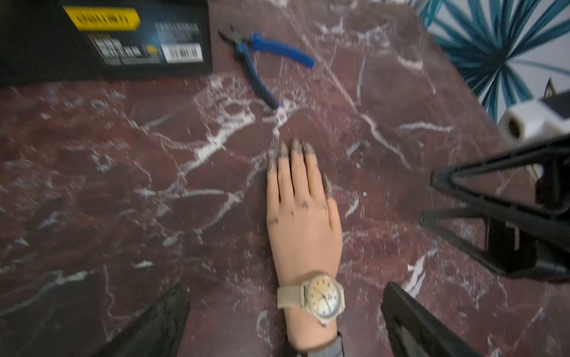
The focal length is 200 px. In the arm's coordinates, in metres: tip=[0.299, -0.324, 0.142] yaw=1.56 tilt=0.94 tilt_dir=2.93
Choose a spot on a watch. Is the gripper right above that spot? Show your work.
Watch: at (321, 301)
Spot straight below the gripper: (250, 284)
Gap right in the image ≈ 0.053 m
Gap up in the image ≈ -0.011 m
Image right, in the arm's axes = (cos(yaw), sin(yaw)) = (cos(1.56), sin(1.56)) = (0.011, 1.000)
Image up, in the arm's axes = (-sin(yaw), cos(yaw)) = (-1.000, 0.011)
Move = gap right × image right + gap up × image up = 0.053 × (0.011, 1.000) + (-0.011) × (-1.000, 0.011) = (0.012, 0.053) m
Goal = tip + move = (0.299, -0.324) + (0.012, 0.053) = (0.311, -0.271) m
Distance to move = √(0.012² + 0.053²) = 0.054 m
Lined up (within 0.02 m)? 0.054 ≥ 0.02, so no
